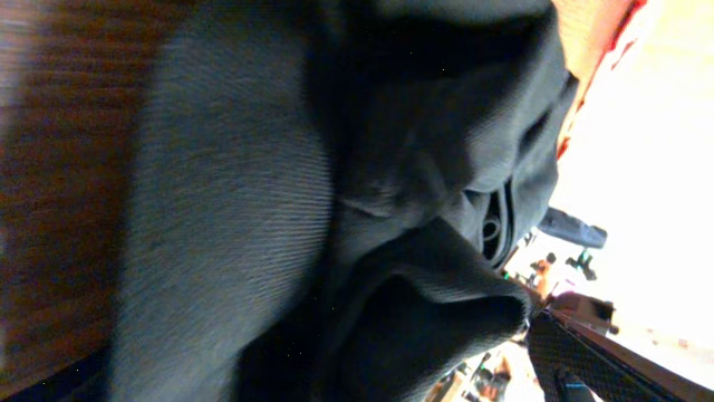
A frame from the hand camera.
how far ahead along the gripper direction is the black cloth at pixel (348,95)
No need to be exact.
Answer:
3 cm
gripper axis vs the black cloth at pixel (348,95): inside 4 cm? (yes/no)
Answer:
no
